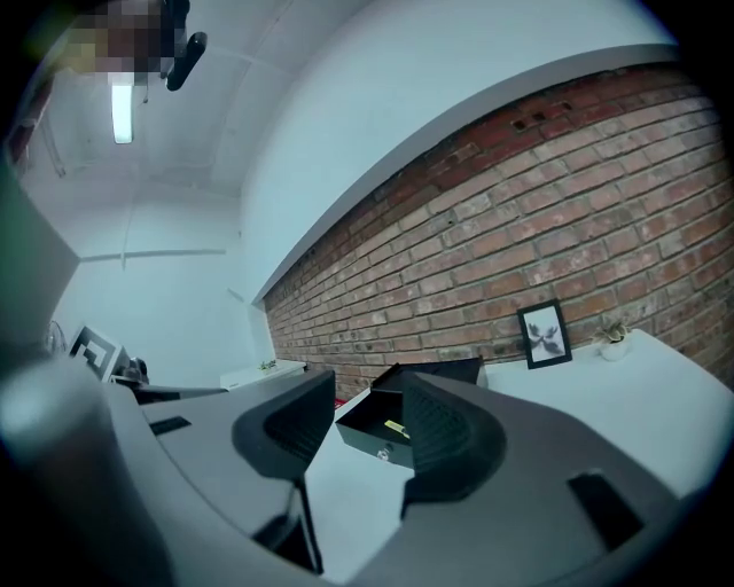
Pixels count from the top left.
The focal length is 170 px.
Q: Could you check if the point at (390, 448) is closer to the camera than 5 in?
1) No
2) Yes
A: 1
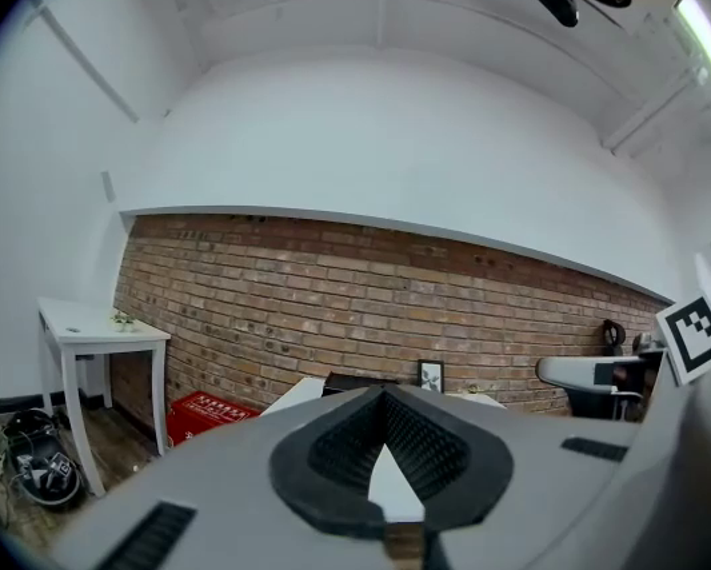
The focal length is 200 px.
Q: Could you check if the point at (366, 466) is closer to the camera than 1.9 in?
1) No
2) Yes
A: 1
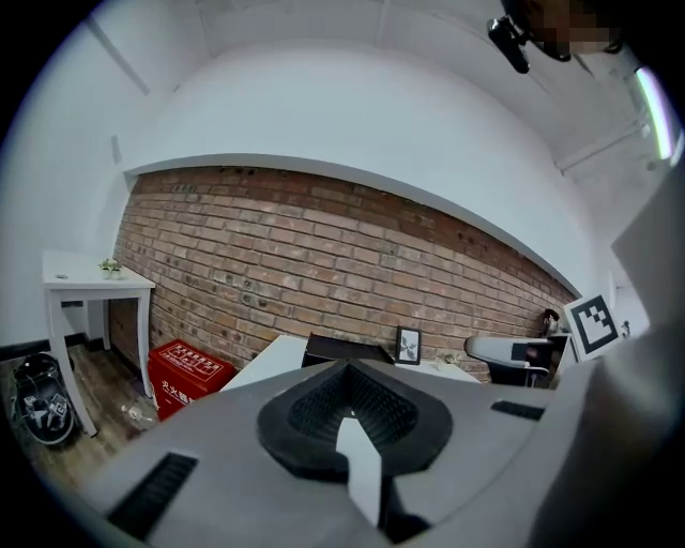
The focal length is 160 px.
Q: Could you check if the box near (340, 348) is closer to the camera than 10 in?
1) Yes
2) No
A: 2
